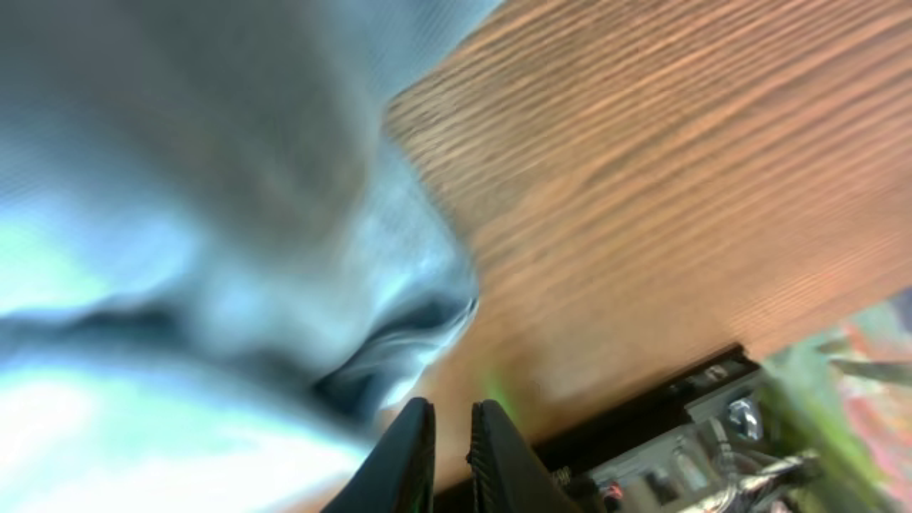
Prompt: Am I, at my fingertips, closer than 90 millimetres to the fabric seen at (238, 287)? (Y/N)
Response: Y.

